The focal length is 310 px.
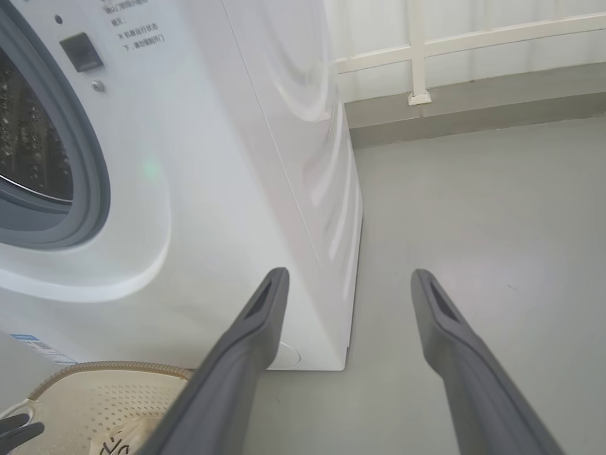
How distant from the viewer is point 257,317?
8.4 centimetres

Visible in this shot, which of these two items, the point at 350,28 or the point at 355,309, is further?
the point at 350,28

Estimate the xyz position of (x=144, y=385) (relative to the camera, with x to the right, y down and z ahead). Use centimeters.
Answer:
(-22.3, 22.3, 44.6)

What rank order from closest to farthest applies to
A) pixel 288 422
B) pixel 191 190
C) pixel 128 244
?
1. pixel 191 190
2. pixel 128 244
3. pixel 288 422

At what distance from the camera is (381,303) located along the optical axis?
544 millimetres

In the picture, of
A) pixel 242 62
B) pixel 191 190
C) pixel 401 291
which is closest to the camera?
pixel 242 62

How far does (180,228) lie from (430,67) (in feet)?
3.519

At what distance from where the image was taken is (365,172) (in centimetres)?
92.4

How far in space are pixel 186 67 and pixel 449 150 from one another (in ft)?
2.805

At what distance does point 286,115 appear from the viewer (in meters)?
0.312

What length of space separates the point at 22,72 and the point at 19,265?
29.5cm

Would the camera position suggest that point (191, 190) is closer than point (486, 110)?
Yes

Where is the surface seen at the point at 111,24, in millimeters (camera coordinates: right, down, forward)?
(-111, -118, 199)

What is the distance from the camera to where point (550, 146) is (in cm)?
76.1

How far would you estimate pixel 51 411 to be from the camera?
445 mm

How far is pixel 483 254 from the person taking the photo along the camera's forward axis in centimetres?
55.9

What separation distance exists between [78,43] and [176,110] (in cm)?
8.0

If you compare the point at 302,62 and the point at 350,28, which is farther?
the point at 350,28

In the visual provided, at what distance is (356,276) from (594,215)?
0.488 m

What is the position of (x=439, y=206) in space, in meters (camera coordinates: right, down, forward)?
(0.321, -0.051, 0.710)

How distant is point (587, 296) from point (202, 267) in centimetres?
56.2

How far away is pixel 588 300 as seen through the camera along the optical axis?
1.392 feet

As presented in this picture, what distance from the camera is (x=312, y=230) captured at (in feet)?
1.174
